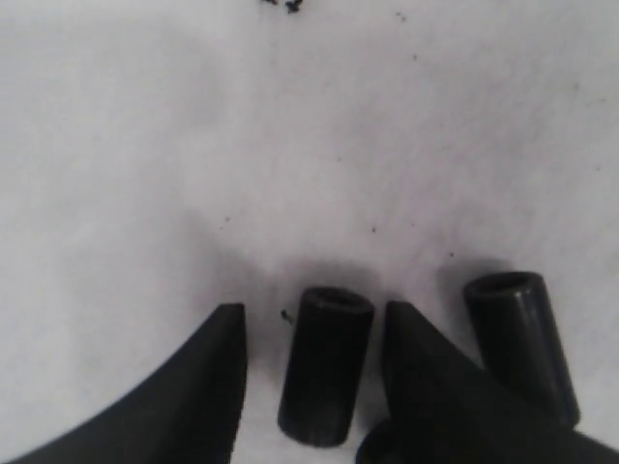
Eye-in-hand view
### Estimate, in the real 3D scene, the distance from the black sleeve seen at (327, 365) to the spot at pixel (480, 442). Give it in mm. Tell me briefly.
44 mm or so.

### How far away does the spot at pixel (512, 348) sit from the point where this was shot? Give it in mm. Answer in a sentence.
The camera is 102 mm from the spot at pixel (512, 348).

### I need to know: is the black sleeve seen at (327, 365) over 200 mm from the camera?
No.

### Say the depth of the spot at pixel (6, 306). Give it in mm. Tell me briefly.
About 124 mm from the camera.

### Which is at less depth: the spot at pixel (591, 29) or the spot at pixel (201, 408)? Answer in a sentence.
It looks like the spot at pixel (201, 408) is nearer.

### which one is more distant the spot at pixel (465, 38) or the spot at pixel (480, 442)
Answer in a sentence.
The spot at pixel (465, 38), it's more distant.

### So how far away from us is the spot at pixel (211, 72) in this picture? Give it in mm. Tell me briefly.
Estimated at 116 mm.

